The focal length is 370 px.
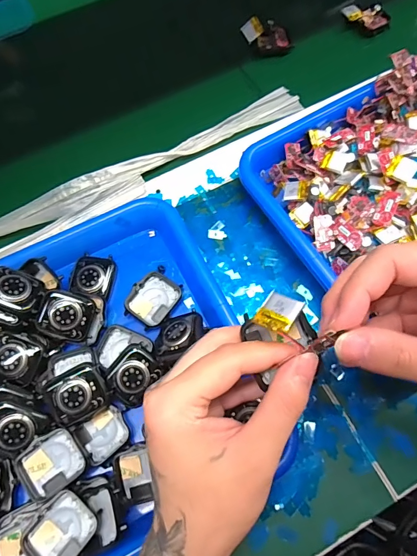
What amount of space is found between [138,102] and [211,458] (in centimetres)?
115.8

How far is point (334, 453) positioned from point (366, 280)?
17.0 centimetres

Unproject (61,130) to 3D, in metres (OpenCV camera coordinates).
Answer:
(-0.433, -0.436, 1.104)

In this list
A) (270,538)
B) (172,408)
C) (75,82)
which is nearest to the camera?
(172,408)

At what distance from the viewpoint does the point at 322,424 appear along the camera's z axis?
291mm

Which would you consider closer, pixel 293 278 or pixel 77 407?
pixel 77 407

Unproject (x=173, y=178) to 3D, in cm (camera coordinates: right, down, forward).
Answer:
(-3.5, -10.0, 37.8)

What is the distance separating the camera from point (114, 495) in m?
0.25

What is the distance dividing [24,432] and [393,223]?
32.5cm

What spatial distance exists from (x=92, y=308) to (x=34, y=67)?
92.6cm

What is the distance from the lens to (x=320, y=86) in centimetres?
50.6

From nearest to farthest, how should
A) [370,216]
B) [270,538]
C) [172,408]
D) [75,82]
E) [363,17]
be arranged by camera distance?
[172,408] → [270,538] → [370,216] → [363,17] → [75,82]

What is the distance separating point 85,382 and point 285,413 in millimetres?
161

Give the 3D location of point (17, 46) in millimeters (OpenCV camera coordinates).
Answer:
(-465, -562, 908)

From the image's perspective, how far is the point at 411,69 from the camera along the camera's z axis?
0.37 meters

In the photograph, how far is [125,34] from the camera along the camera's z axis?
0.98m

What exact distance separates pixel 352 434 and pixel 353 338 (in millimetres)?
149

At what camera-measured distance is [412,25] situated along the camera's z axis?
3.560 feet

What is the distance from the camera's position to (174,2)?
93.7 centimetres

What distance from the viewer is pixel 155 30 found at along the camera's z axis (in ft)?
3.22

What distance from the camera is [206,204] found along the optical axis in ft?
1.20

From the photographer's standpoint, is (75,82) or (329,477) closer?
(329,477)

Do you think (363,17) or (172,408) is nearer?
(172,408)
